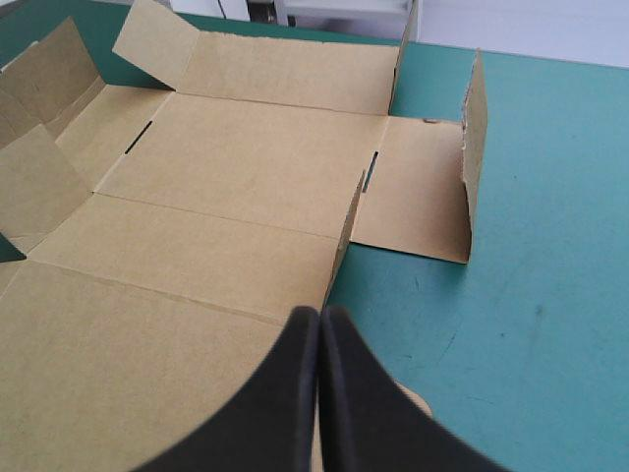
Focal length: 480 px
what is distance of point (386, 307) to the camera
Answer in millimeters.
Approximately 390 millimeters.
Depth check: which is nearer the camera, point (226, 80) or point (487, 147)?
Point (487, 147).
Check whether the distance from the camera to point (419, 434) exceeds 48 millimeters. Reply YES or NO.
YES.
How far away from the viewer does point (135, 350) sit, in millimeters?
Approximately 390 millimeters.
